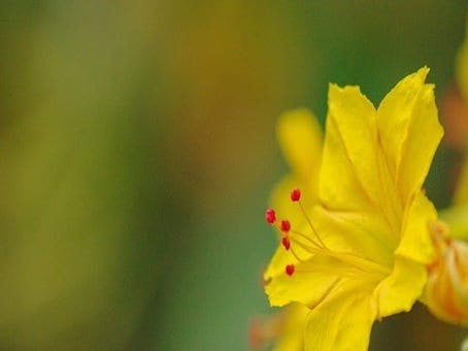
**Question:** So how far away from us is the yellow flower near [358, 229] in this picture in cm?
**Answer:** Approx. 18.3 centimeters.

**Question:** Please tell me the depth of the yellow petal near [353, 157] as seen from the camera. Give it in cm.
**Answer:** Approx. 17.8 centimeters.

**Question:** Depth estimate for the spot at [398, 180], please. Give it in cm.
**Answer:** Approx. 17.2 centimeters.

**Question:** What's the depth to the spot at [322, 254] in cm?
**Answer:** Approx. 18.6 centimeters.

